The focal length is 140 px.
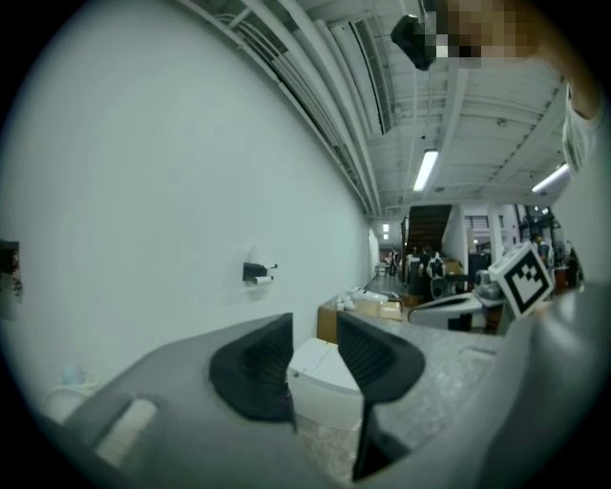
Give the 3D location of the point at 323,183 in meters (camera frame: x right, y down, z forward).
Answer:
(0.174, -0.686, 1.550)

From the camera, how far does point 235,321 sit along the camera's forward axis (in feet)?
2.117

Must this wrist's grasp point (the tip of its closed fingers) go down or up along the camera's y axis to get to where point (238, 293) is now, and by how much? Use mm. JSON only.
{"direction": "down", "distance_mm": 200}

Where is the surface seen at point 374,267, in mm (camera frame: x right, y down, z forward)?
(2727, 958, 5522)

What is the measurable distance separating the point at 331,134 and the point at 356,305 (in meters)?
1.991

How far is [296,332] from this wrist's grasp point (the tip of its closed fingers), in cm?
118.9

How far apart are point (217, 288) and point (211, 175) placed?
0.522 m

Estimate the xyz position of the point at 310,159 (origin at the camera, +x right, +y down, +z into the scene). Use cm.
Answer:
(3.0, -85.9, 132.1)

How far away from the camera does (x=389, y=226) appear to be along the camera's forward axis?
4.726m

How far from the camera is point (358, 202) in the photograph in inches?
120.06

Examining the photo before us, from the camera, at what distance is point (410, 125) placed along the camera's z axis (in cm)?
126.8

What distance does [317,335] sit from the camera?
136.6cm

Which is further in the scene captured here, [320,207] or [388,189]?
[388,189]

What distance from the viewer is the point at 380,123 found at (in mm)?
1169

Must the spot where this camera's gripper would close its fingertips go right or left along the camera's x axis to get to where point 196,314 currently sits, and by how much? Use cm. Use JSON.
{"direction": "left", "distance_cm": 48.0}

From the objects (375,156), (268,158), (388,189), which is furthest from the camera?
(388,189)

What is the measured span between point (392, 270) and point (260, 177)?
578.2 centimetres

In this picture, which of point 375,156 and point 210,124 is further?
point 375,156

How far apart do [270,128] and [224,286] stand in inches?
41.48

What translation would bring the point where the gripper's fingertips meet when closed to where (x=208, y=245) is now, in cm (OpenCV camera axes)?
(-44.0, -4.7, 44.7)

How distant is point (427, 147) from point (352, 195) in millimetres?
1515

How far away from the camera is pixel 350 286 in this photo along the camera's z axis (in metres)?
2.473

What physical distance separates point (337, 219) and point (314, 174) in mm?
728

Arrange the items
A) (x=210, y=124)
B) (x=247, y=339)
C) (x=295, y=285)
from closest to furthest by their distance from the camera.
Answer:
(x=247, y=339)
(x=210, y=124)
(x=295, y=285)

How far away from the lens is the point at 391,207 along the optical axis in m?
3.444

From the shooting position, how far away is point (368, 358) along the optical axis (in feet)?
0.242

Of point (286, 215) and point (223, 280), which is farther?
point (286, 215)
